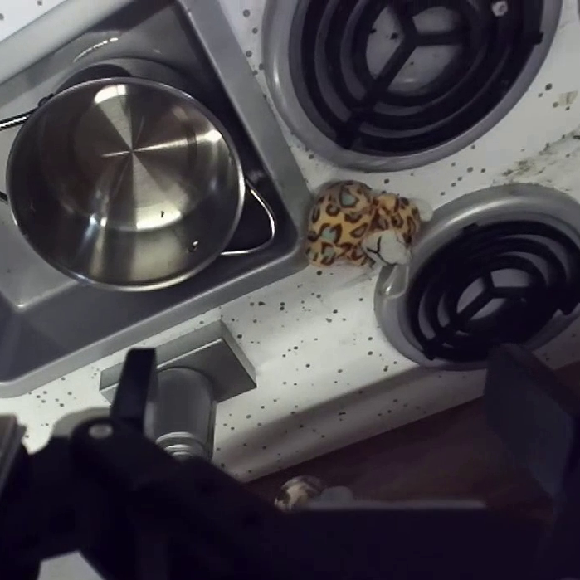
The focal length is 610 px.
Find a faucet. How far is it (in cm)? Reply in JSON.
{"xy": [186, 415], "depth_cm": 37.5}
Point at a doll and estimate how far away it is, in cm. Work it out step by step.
Position in the image: (350, 223)
Edges: (307, 220), (419, 234)
Size in the image = √((419 - 307)² + (234 - 220)²) = 113 px
Physical size ≈ 6.2 cm
Depth = focal length · physical size / size in the image = 610 · 6.2 / 113 = 33.5 cm
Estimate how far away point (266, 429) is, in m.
0.458
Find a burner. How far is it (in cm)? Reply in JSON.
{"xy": [491, 285], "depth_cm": 36.6}
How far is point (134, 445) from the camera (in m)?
0.111
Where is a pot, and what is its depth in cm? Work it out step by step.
Position in the image: (125, 183)
Edges: (9, 155), (243, 211)
Size in the image = √((243 - 9)² + (211 - 155)²) = 241 px
Physical size ≈ 12.8 cm
Depth = focal length · physical size / size in the image = 610 · 12.8 / 241 = 32.4 cm
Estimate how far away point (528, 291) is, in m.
0.369
